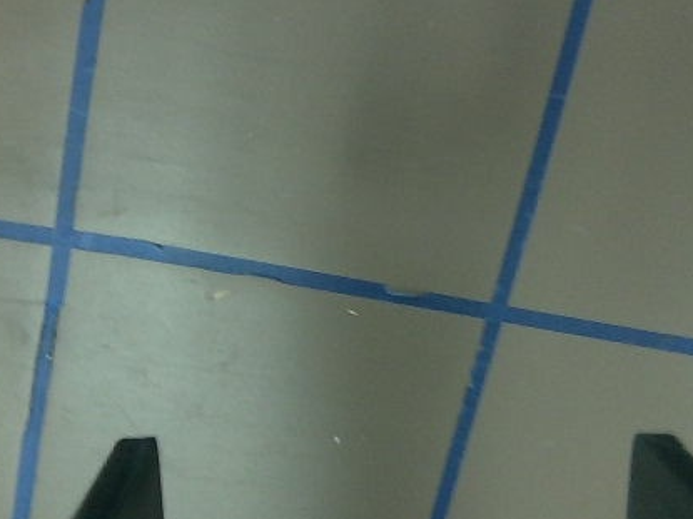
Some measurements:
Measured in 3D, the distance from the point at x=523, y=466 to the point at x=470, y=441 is 4 cm.
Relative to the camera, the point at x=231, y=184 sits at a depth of 41 cm.
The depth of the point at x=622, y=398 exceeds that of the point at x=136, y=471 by 33 cm.
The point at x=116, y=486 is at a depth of 12 cm.
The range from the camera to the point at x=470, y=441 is 46 cm.
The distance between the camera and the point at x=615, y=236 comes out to 43 cm.
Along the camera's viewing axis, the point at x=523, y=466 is 46 cm out.
